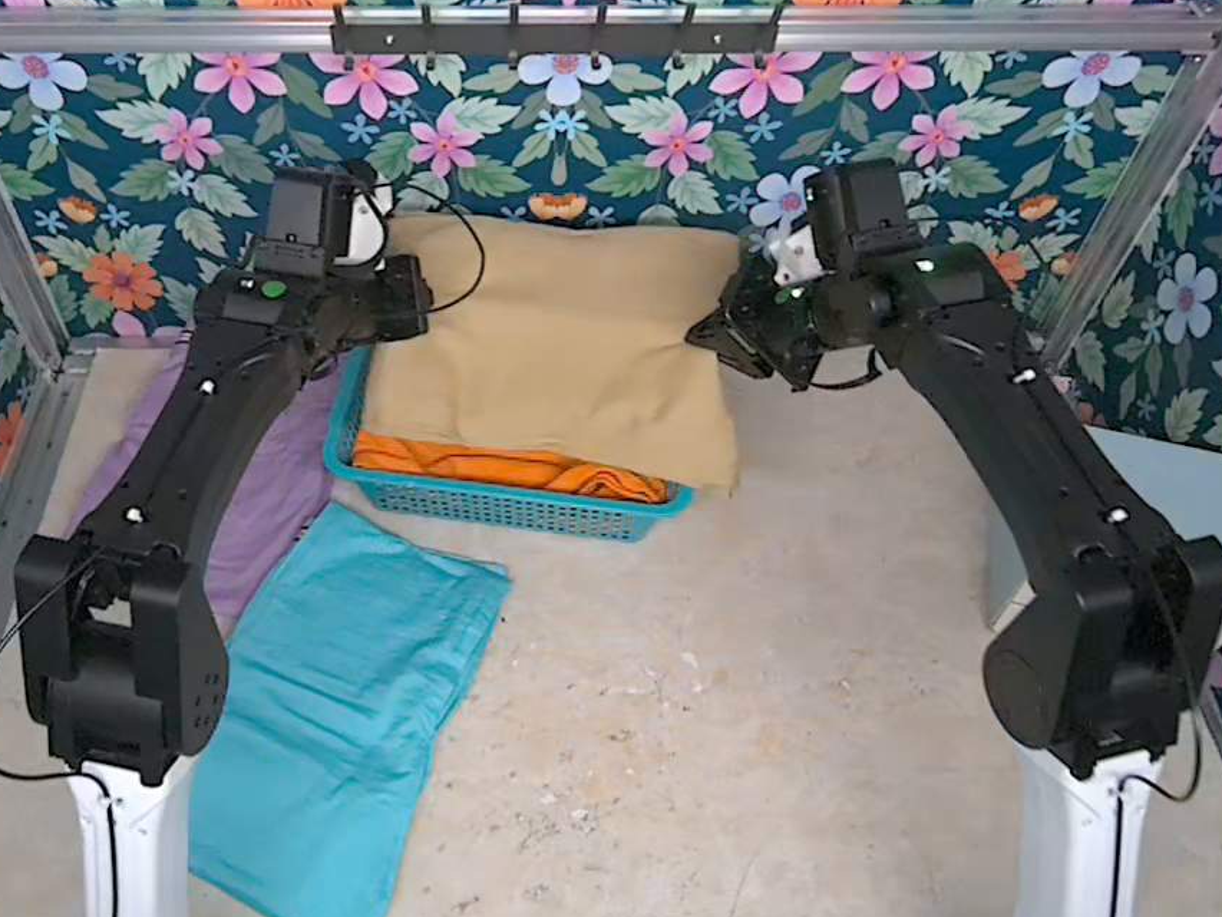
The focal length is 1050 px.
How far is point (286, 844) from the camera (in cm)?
83.7
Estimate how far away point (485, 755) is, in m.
0.919
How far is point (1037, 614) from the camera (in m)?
0.555
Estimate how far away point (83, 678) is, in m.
0.564
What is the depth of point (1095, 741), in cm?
56.8
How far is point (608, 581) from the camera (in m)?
1.035
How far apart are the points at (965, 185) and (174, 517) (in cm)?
91.7
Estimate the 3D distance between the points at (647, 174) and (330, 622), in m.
0.558
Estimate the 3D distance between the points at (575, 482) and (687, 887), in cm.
36.6
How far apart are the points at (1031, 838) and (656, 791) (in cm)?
32.6
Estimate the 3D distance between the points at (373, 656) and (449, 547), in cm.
14.5
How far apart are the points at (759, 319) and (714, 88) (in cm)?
33.1
